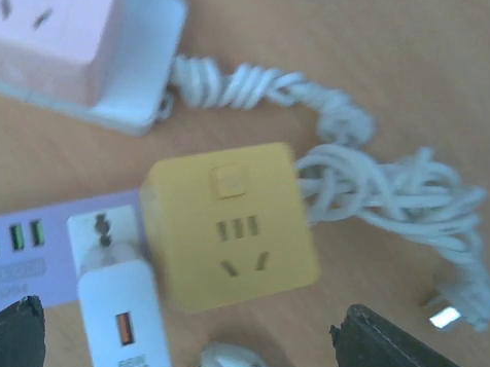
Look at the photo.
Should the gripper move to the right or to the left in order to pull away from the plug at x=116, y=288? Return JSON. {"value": "right"}
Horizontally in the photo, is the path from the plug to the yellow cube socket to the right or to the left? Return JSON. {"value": "right"}
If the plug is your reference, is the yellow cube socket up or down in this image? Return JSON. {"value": "up"}
